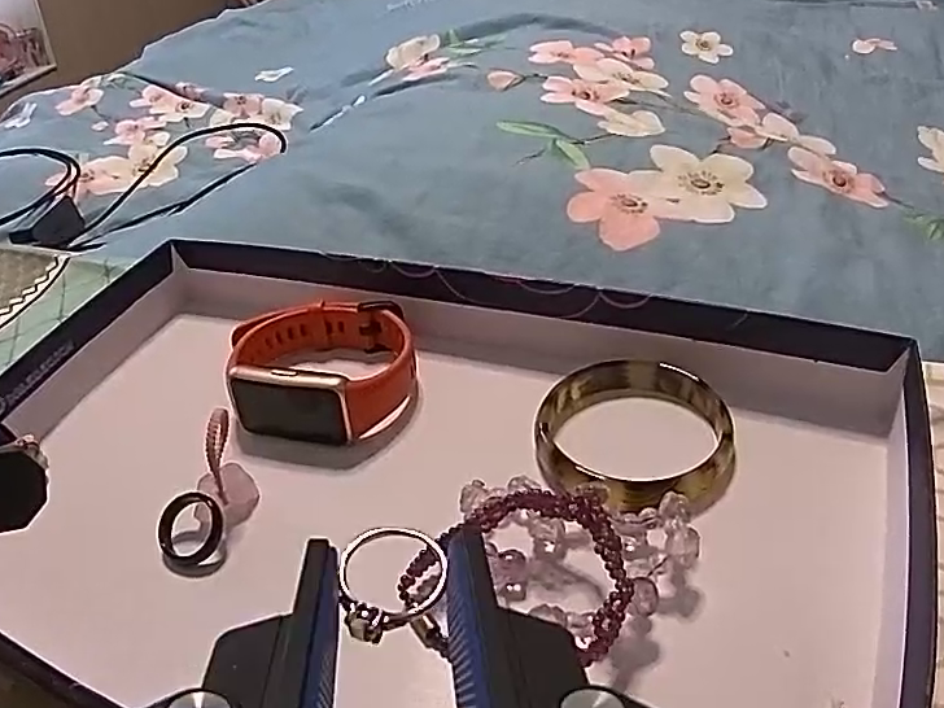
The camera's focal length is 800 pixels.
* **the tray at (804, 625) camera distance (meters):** 0.17
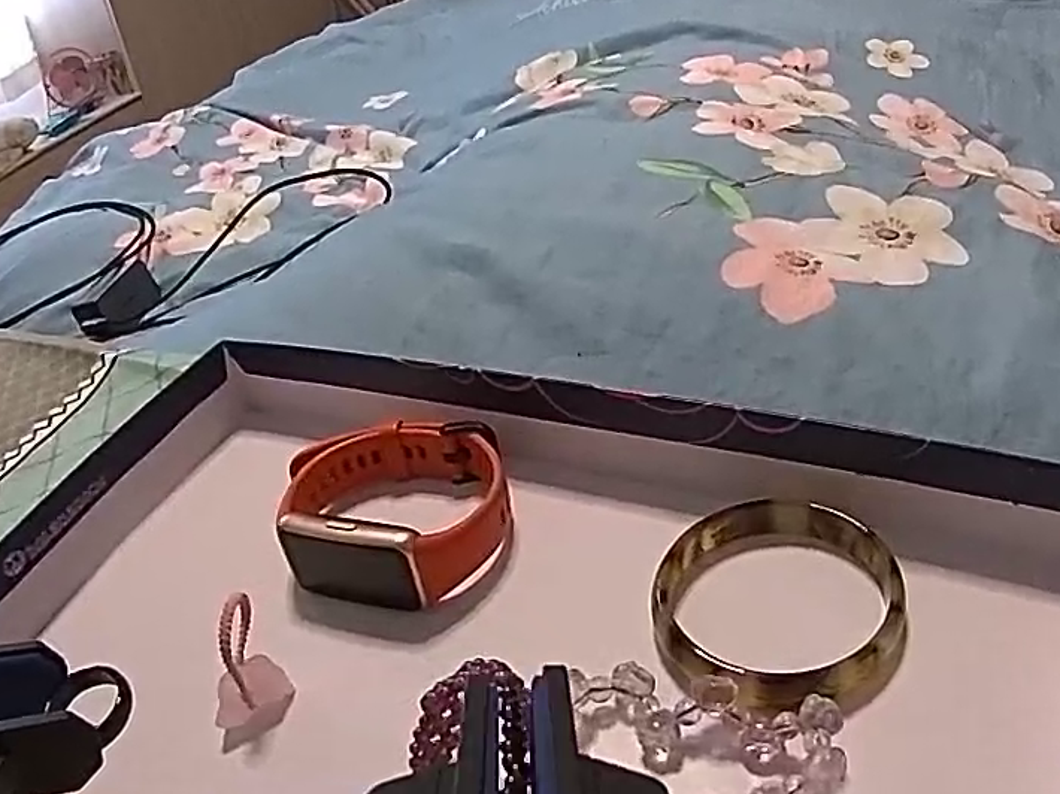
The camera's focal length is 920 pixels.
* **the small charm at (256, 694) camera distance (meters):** 0.22
